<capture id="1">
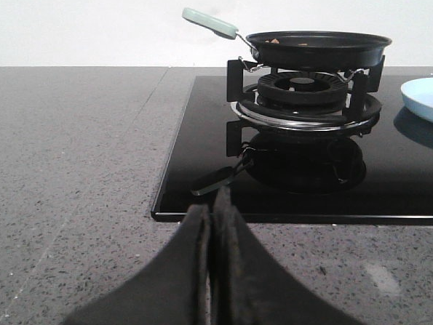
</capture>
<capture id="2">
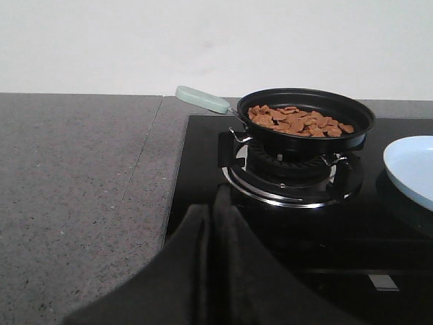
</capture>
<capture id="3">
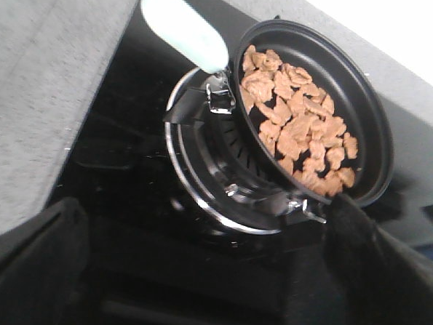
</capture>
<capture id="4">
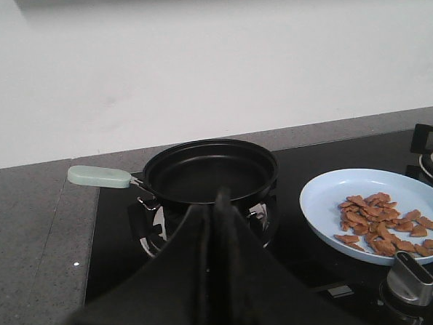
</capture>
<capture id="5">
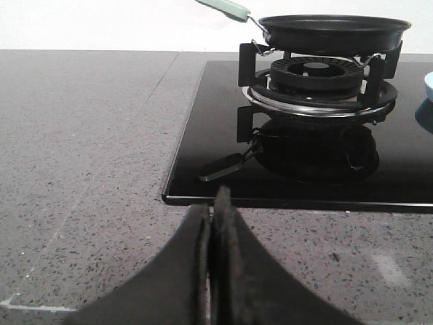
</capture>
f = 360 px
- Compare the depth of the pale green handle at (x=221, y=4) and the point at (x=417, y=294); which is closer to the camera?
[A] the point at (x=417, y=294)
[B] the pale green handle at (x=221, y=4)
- [A] the point at (x=417, y=294)
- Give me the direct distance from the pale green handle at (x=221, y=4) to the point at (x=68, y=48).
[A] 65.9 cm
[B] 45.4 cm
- [B] 45.4 cm
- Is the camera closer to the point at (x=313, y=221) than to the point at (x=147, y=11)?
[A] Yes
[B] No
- [A] Yes
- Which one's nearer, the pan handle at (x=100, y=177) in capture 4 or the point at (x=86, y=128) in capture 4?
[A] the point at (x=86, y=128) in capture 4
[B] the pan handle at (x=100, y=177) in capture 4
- [B] the pan handle at (x=100, y=177) in capture 4
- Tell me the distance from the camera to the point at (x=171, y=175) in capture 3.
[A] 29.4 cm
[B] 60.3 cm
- [A] 29.4 cm
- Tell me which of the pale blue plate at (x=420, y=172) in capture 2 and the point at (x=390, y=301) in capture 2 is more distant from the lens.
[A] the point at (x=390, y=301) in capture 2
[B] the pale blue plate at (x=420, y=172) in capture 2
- [B] the pale blue plate at (x=420, y=172) in capture 2
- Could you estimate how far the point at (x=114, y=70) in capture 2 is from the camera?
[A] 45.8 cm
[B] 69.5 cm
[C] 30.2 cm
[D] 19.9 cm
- [B] 69.5 cm
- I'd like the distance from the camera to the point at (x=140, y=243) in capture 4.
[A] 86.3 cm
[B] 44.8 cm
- [B] 44.8 cm
